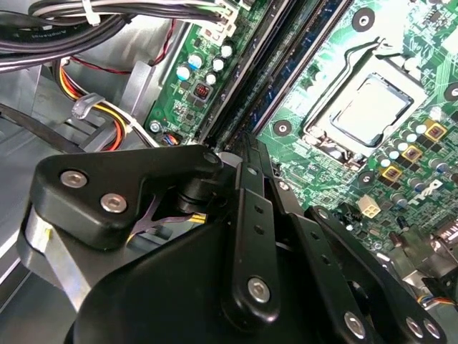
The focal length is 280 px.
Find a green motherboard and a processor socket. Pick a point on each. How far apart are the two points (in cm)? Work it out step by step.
Green motherboard: pixel (417, 31), depth ≈ 15.6 cm
Processor socket: pixel (366, 105), depth ≈ 17.4 cm
Difference across the image ≈ 4.2 cm
Depth difference = 17.4 - 15.6 = 1.8 cm
Total distance = √(difference across the image² + depth difference²) = √(4.2² + 1.8²) = 4.6 cm
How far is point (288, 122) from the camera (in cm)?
18.7
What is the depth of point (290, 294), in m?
0.077
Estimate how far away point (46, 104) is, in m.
0.164
